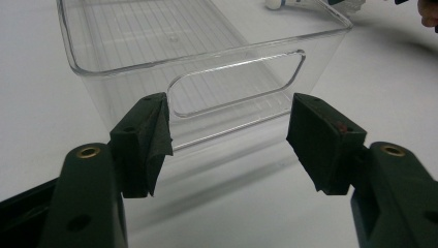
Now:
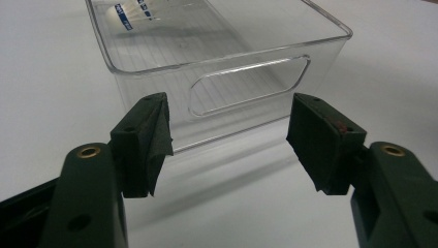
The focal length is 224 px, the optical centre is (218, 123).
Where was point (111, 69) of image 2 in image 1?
[74, 70]
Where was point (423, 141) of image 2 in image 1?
[424, 140]
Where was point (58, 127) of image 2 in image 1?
[34, 128]
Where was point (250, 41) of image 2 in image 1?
[245, 34]
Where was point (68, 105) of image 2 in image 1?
[46, 104]
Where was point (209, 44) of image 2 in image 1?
[200, 37]
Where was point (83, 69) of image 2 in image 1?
[64, 65]
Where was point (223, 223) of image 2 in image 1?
[209, 233]
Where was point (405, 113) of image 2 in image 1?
[406, 110]
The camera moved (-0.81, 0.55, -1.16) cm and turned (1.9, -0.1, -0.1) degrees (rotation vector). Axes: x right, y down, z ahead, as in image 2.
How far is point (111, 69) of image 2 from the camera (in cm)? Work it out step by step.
Match in image 1: (74, 70)
Lens distortion: small
Corrected for the turn = (74, 70) rotated by (-1.9, 0.1, 0.1) degrees = (76, 78)
Disparity in x = 76 - 111 = -35 px
Pixels from centre = 76 - 218 = -142 px
Depth = (focal length × move right - pixels from centre × move ahead) / disparity = (224 × (-0.81) - (-142) × (-1.16)) / (-35) = (-181.44 - 164.72) / (-35) = -346.16 / (-35) = 9.9 cm
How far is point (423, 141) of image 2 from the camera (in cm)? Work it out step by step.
Match in image 1: (424, 140)
Lens distortion: small
Corrected for the turn = (424, 140) rotated by (-1.9, 0.1, 0.1) degrees = (425, 148)
Disparity in y = 148 - 141 = 7 px, too small to triangulate
Depth by eye ≈ 20.6 cm
